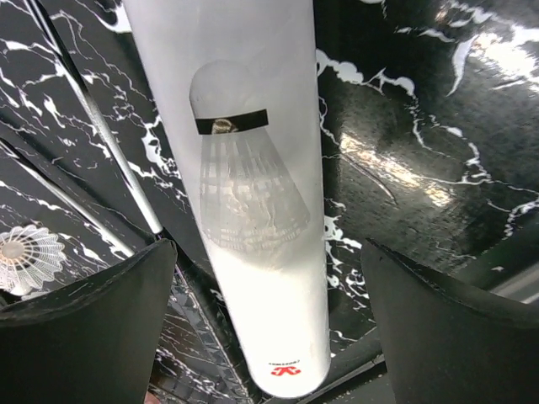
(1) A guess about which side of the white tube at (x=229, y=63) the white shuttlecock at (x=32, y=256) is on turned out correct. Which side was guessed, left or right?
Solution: Left.
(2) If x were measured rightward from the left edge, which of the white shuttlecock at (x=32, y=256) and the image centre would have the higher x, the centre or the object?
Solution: The centre.
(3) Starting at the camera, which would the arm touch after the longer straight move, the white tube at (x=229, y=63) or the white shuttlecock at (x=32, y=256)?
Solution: The white shuttlecock.
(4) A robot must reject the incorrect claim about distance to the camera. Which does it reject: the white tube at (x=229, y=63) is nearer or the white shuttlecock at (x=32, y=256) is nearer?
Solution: The white shuttlecock is nearer.
